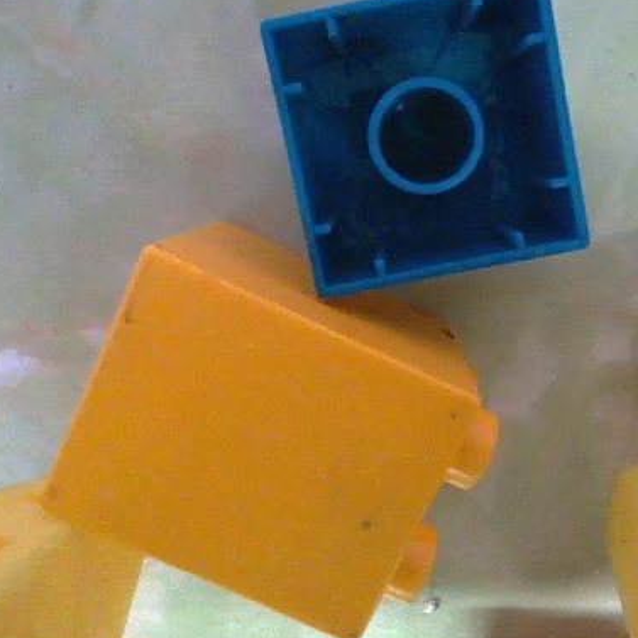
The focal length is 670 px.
If a flashlight at the orange brick located at (259, 427) were aimed straight at the blue brick located at (423, 131), which way across the photo would its beam point, right or left? -> Right.
Imagine looking back at the camera from the far side of the scene. Would the orange brick located at (259, 427) be on your right or left compared to the blue brick located at (423, 131)? -> Right.
